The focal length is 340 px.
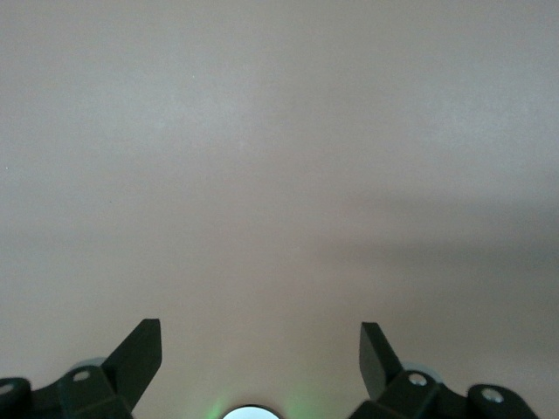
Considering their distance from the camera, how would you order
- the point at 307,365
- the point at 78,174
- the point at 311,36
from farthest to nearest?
the point at 307,365
the point at 78,174
the point at 311,36

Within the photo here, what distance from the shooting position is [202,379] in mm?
674

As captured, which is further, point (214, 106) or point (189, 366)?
point (189, 366)

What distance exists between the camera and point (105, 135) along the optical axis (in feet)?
1.96

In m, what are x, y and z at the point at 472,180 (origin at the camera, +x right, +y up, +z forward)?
(0.333, 0.058, 0.587)

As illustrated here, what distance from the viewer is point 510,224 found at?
1.961 feet

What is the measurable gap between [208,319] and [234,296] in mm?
72

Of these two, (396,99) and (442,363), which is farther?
(442,363)

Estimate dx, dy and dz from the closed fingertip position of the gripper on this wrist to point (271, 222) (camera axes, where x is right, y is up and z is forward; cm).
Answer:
(-1.0, 4.6, 44.8)

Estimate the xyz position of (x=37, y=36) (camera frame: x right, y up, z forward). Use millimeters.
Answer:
(-416, 301, 571)

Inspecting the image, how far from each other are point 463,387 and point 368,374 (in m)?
0.66

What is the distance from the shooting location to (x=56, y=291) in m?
0.65

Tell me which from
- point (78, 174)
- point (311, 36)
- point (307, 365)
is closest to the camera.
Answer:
point (311, 36)

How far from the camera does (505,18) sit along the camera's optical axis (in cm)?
54.0

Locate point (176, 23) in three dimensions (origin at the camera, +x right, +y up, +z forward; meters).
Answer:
(-0.176, 0.317, 0.560)

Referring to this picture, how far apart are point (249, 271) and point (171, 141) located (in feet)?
0.90

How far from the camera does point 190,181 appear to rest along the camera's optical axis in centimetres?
60.5

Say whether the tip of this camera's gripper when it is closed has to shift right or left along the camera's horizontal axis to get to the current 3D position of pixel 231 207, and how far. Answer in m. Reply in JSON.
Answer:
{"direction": "left", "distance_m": 0.082}

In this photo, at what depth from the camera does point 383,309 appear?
0.63 m

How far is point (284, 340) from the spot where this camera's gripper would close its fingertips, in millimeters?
521

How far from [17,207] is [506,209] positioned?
35.01 inches

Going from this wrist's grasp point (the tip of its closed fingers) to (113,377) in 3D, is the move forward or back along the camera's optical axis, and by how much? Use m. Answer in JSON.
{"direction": "back", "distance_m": 0.049}

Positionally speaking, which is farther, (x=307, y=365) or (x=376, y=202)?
(x=307, y=365)

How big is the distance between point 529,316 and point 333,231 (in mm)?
401

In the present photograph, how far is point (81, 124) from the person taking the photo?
0.59 metres

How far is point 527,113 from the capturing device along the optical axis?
22.21 inches

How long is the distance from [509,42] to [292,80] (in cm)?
35.8
